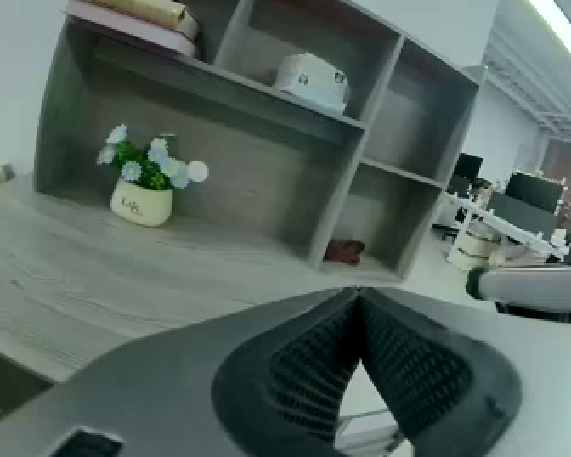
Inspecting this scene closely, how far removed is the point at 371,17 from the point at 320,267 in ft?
1.851

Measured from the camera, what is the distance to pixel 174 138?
1.848 ft

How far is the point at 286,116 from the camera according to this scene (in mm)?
556

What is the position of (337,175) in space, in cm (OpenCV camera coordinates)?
(11.4, -11.7, 56.5)

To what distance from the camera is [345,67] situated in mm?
517

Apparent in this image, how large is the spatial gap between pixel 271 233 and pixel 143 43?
0.503m

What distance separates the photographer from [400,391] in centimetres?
8.2

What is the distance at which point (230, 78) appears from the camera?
406mm

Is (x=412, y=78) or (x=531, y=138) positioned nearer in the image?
(x=412, y=78)

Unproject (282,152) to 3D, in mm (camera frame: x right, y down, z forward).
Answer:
(-11, -179, 599)

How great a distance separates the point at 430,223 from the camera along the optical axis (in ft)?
1.948

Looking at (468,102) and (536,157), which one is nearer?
(468,102)

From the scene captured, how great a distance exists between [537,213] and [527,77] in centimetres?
203.0

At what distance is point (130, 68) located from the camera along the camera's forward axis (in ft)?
1.583

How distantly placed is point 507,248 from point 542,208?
0.772 m

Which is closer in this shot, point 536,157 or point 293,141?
point 293,141

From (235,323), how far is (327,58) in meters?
0.602

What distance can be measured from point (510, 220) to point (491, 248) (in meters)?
0.626

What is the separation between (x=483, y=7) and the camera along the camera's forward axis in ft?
1.426

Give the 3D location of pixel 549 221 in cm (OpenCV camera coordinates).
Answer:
(235.1, 11.2, 159.4)

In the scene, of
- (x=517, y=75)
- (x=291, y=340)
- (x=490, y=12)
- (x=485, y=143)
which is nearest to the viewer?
(x=291, y=340)

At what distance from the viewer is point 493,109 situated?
2.666 m

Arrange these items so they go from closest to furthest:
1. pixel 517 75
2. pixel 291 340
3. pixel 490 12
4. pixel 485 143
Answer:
1. pixel 291 340
2. pixel 490 12
3. pixel 517 75
4. pixel 485 143
